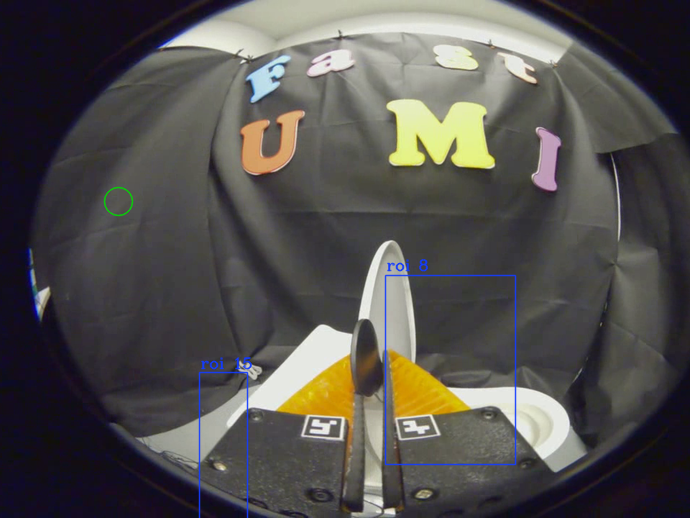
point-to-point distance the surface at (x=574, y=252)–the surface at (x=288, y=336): 150 centimetres
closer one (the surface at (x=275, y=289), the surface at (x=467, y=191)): The surface at (x=467, y=191)
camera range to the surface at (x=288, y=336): 118 centimetres
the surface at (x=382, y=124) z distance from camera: 73 centimetres
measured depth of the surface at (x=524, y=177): 63 centimetres
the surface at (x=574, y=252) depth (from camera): 62 centimetres
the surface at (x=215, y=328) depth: 114 centimetres
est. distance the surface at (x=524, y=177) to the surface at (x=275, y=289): 124 centimetres
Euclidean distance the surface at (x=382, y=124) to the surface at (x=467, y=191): 44 centimetres
